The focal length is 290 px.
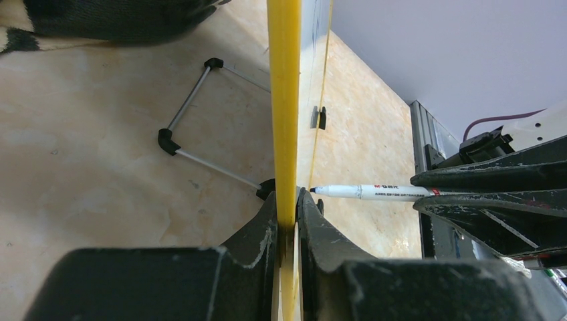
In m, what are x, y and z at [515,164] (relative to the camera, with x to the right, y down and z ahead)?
(0.133, 0.003, 0.167)

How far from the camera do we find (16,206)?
171 mm

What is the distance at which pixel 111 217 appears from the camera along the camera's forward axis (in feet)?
0.649

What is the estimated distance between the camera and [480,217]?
0.177 meters

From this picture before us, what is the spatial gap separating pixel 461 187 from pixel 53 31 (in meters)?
0.331

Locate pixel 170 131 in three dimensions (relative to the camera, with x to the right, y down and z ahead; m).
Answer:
(-0.106, -0.026, 0.258)

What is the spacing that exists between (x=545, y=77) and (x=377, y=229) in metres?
0.674

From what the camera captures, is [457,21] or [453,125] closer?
[457,21]

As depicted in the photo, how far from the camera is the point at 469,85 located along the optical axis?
763 millimetres

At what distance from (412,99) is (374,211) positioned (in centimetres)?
55.5

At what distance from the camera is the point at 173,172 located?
0.245 m

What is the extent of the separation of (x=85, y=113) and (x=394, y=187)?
23.8cm

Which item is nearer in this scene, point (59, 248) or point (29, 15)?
point (59, 248)

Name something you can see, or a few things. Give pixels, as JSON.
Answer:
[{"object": "wire stand", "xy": [166, 141]}]

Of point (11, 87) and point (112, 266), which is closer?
point (112, 266)

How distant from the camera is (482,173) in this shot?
6.72 inches

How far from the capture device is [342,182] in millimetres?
385

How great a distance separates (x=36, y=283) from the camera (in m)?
0.158
